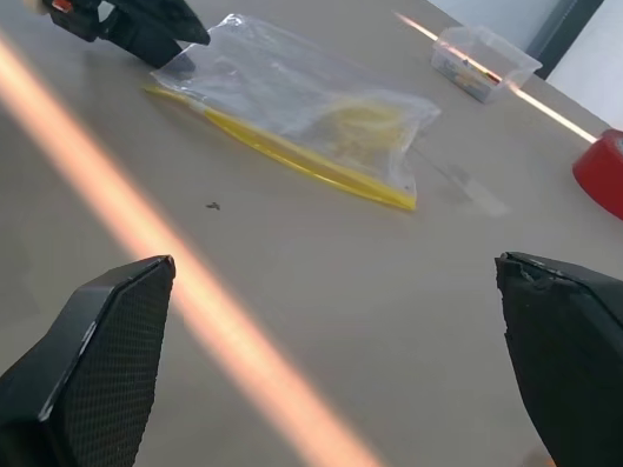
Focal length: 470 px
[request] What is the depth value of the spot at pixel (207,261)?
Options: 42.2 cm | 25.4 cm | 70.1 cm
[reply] 25.4 cm
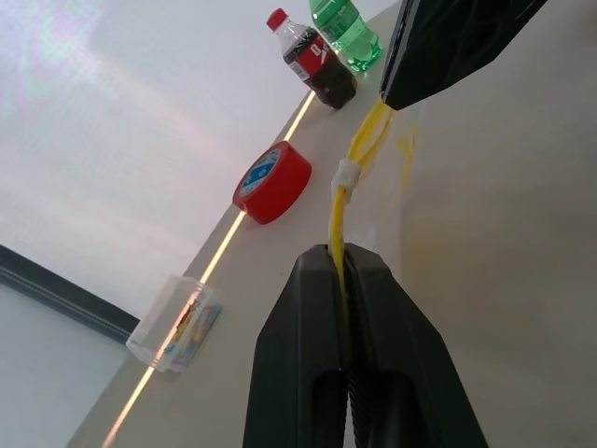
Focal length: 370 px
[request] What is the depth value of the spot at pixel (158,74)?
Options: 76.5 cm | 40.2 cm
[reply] 76.5 cm
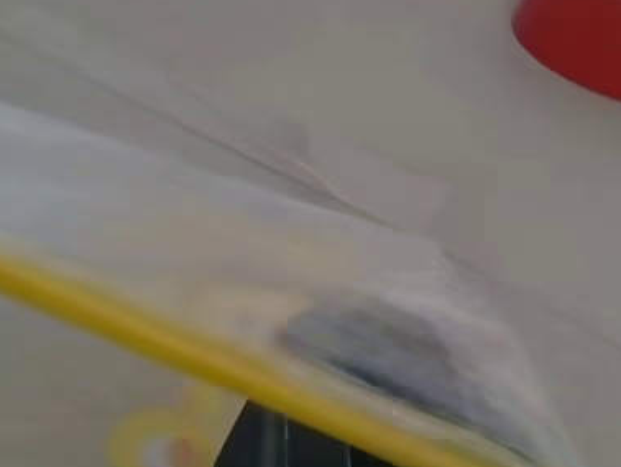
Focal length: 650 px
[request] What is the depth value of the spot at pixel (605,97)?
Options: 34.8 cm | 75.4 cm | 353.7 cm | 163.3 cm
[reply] 34.8 cm
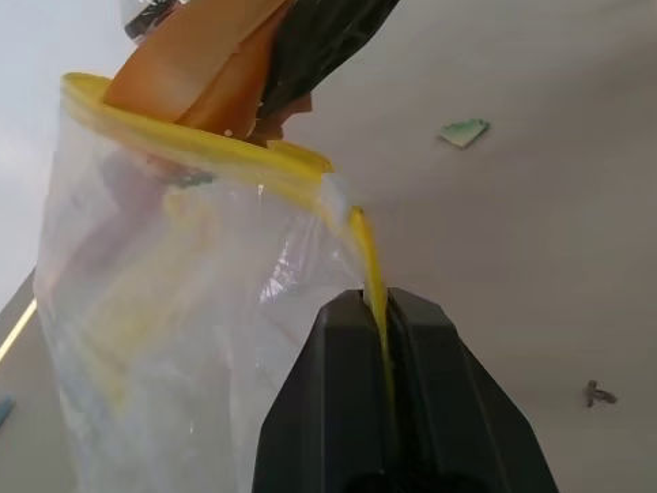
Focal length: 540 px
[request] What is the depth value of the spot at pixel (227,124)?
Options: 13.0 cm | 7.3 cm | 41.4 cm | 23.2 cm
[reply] 13.0 cm
